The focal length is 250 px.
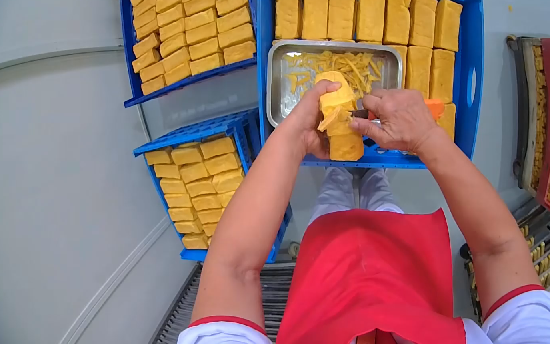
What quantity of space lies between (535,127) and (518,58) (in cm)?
32.3

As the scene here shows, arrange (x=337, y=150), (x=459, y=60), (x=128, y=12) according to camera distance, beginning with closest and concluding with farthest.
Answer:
(x=337, y=150) → (x=459, y=60) → (x=128, y=12)

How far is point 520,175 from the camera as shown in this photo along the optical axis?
2.488ft

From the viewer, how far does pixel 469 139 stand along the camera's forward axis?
1.561ft

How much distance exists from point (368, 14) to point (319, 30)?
127 mm

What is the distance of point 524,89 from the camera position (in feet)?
1.989

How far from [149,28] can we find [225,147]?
24.49 inches

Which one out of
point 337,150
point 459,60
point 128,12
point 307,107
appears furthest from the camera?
point 128,12

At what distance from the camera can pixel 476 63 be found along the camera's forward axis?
39.5cm

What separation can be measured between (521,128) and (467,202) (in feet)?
3.364

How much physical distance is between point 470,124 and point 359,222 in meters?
0.394

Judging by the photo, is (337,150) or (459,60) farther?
(459,60)

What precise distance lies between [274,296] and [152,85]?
42.35 inches

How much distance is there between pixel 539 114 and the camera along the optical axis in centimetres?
56.2

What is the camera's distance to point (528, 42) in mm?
469

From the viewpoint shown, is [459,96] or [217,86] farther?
[217,86]

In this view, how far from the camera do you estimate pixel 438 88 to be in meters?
0.480

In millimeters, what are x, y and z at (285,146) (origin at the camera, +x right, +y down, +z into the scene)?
(15, -36, 351)

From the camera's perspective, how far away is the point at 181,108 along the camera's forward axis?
1.138 metres

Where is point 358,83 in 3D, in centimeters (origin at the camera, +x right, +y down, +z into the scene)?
(19.0, -20.6, 52.2)

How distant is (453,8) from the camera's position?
374 millimetres

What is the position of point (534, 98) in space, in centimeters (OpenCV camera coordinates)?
(108.1, -29.1, 55.5)
